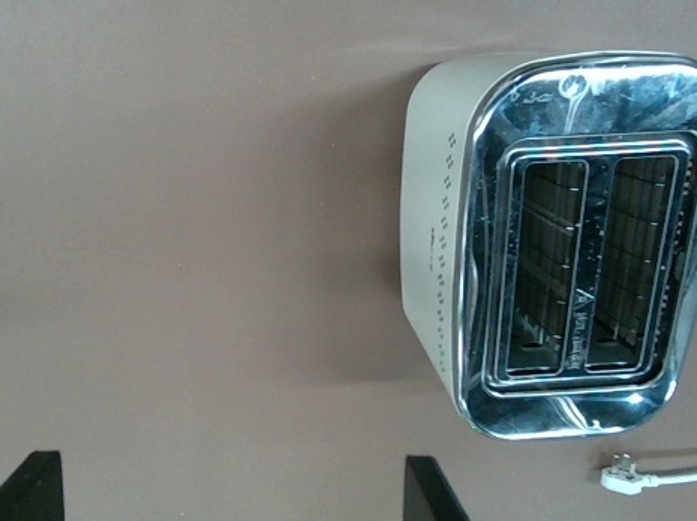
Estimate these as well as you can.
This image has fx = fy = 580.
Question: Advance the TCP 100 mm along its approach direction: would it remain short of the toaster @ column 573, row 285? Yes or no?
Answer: yes

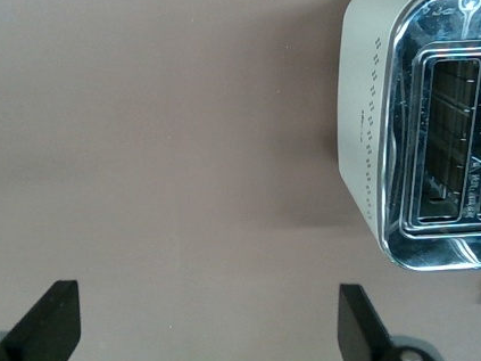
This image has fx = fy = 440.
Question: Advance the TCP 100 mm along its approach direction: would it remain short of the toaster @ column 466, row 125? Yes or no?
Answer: yes

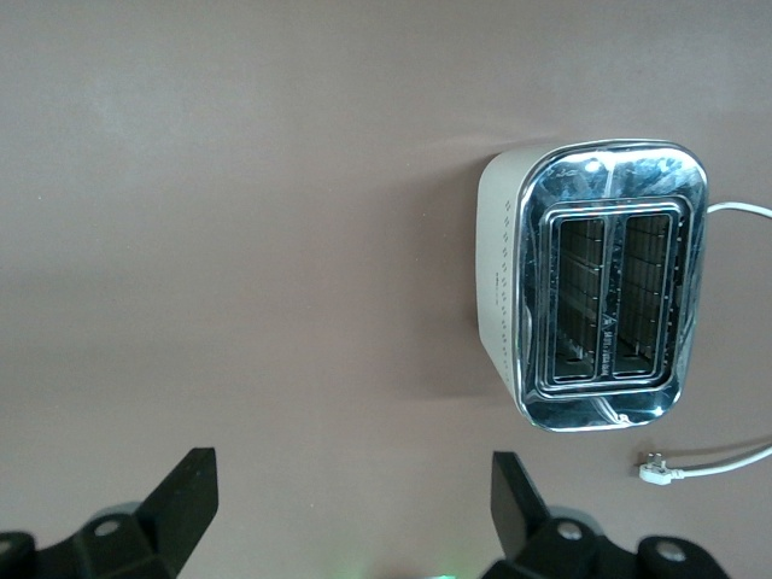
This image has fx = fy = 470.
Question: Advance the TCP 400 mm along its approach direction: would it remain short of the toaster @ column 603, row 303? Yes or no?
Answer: no

